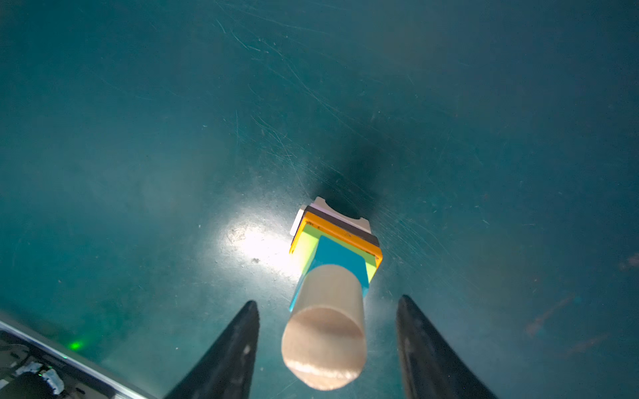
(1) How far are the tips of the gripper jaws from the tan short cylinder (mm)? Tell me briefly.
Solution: Around 19 mm, I'd say.
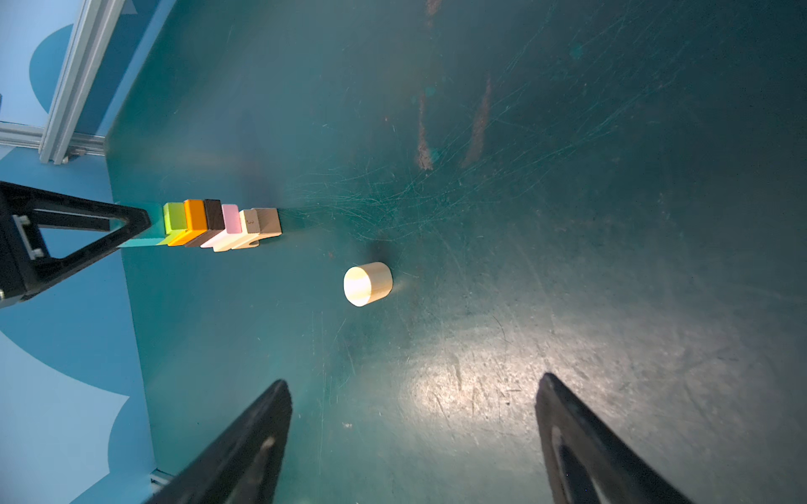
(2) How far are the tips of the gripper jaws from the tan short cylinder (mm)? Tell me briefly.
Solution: Around 135 mm, I'd say.
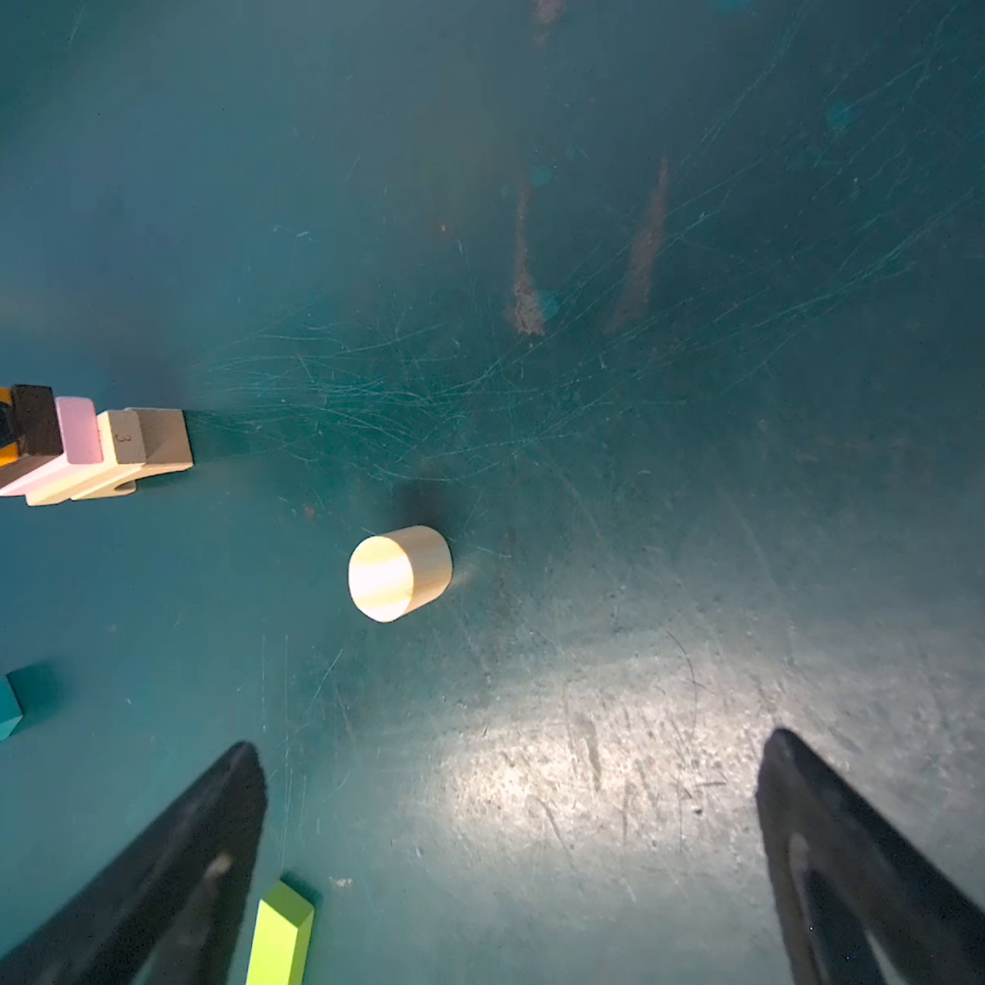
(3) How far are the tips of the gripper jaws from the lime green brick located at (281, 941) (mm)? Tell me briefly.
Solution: Around 257 mm, I'd say.
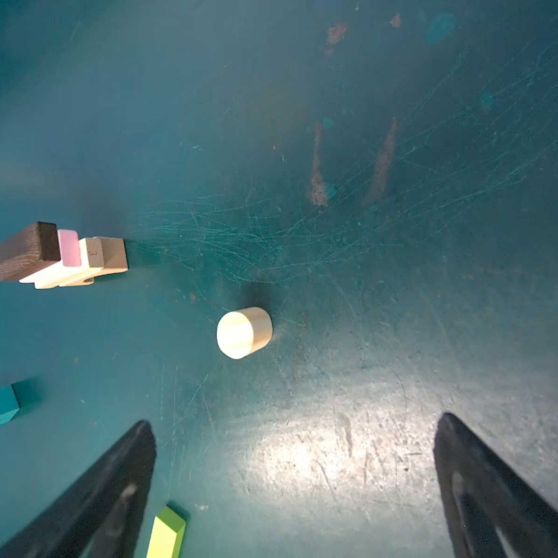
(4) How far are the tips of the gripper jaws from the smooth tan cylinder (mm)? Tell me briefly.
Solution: Around 124 mm, I'd say.
